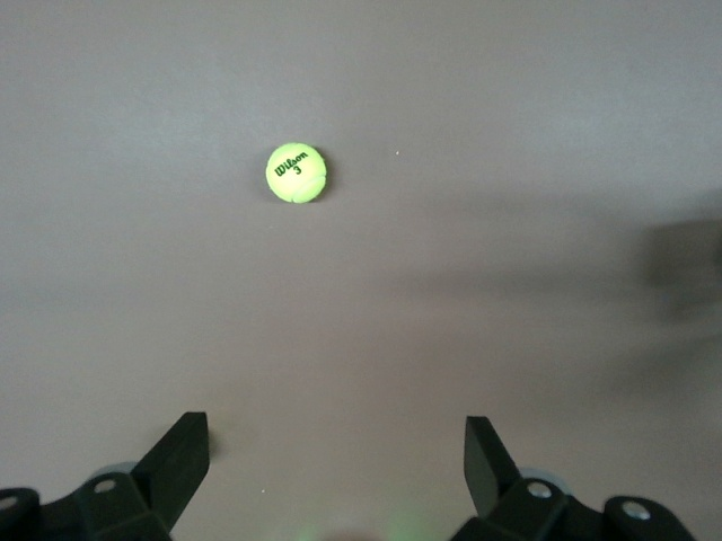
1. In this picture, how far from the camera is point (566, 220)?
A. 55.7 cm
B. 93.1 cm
A.
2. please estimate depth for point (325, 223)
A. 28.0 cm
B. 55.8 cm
B.
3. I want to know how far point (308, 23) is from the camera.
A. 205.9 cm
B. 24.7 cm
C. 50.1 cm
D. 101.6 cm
C.
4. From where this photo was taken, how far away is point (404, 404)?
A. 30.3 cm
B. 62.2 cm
B.
